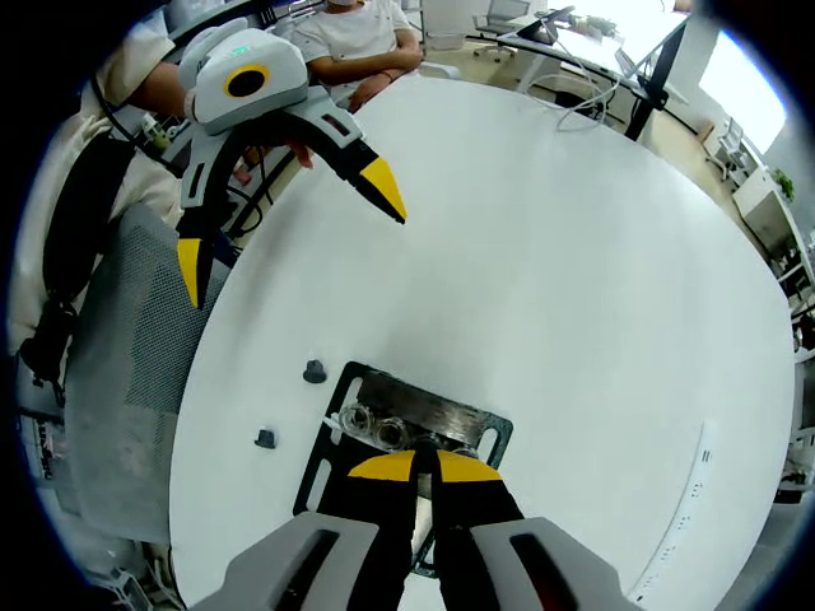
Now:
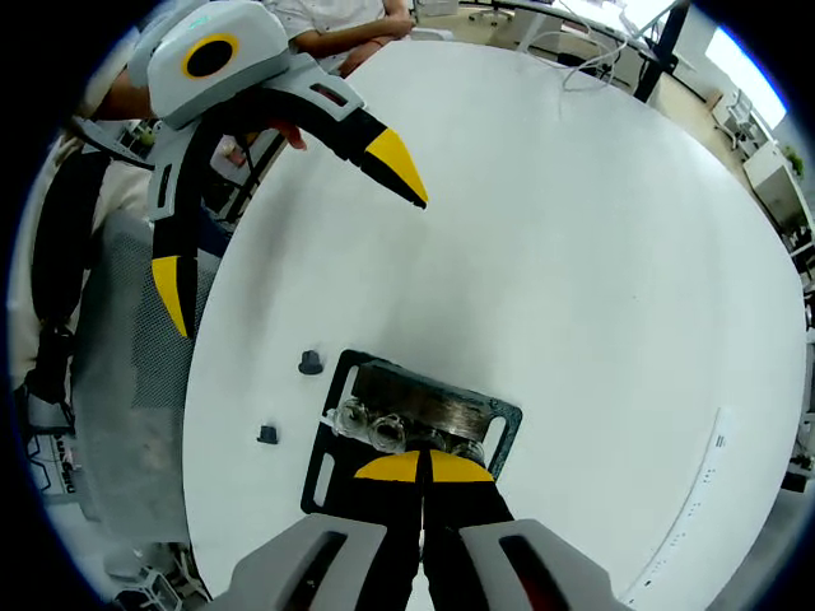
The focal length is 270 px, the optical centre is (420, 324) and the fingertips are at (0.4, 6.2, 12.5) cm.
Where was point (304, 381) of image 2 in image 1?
[307, 388]
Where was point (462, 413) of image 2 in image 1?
[459, 418]
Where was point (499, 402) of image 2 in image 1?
[491, 415]
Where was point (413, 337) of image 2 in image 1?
[410, 351]
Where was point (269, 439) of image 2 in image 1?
[266, 443]
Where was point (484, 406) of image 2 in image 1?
[479, 413]
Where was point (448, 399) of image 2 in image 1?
[447, 404]
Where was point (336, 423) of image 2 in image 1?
[340, 423]
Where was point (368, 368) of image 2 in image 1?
[375, 375]
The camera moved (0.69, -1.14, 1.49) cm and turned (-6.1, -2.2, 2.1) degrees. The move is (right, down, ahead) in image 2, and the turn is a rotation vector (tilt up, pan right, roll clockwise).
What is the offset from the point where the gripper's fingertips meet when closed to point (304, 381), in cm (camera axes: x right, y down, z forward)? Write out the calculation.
In image 1: (307, 388)
Lens distortion: too large to triangulate
Estimated depth ≈ 19.8 cm
Right of the camera ≈ -9.2 cm
Down from the camera ≈ 4.5 cm
Offset = (right, down, depth) - fingertips = (-9.2, 4.5, 19.8) - (0.4, 6.2, 12.5) = (-9.6, -1.7, 7.3) cm
Would closing now pinch that exact spot? no
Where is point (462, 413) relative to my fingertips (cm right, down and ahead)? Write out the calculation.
In image 1: (459, 418)
Lens distortion: small
Corrected for the turn = (459, 418) rotated by (6.1, 2.2, -2.1) degrees = (471, 386)
Disparity in y = 386 - 413 = -27 px
Pixels from centre = 386 - 324 = 62 px
Depth = (focal length · move down - pixels from centre · move ahead) / disparity = (270 · (-1.14) - 62 · 1.49) / (-27) = (-307.8 - 92.38) / (-27) = -400.18 / (-27) = 14.8 cm
Right of the camera ≈ 2.5 cm
Down from the camera ≈ 5.1 cm
Offset = (right, down, depth) - fingertips = (2.5, 5.1, 14.8) - (0.4, 6.2, 12.5) = (2.1, -1.1, 2.3) cm
Would closing now pinch that exact spot? no
